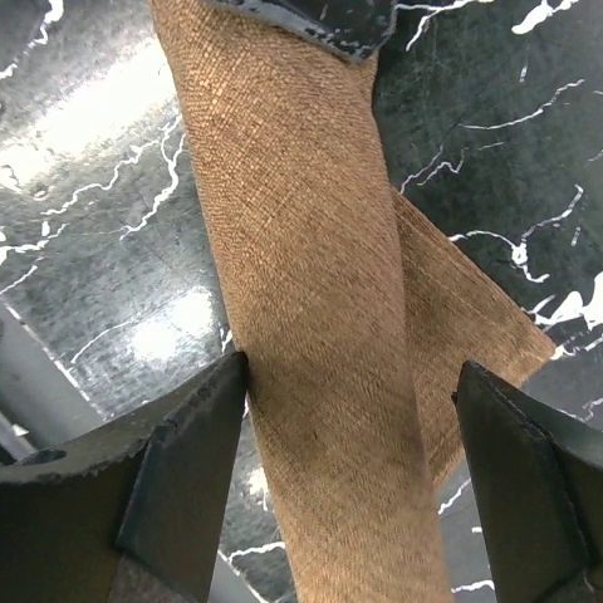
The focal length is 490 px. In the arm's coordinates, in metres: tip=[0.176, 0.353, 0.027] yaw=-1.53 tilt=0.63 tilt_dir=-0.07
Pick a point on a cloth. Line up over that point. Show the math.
Cloth: pixel (357, 310)
Spot straight below the gripper: (349, 370)
Error right in the picture ~ 0.001 m
Error up in the picture ~ 0.024 m
Picture right, in the arm's axes = (cos(yaw), sin(yaw)) = (cos(-1.53), sin(-1.53)) = (0.041, -0.999)
Picture up, in the arm's axes = (-sin(yaw), cos(yaw)) = (0.999, 0.041)
Move = error right * picture right + error up * picture up = 0.001 * (0.041, -0.999) + 0.024 * (0.999, 0.041) = (0.024, 0.000) m
New position = tip + move = (0.176, 0.353) + (0.024, 0.000) = (0.200, 0.353) m
Distance to move = sqrt(0.024**2 + 0.000**2) = 0.024 m
Lined up already (within 0.02 m)? 0.024 >= 0.02, so no
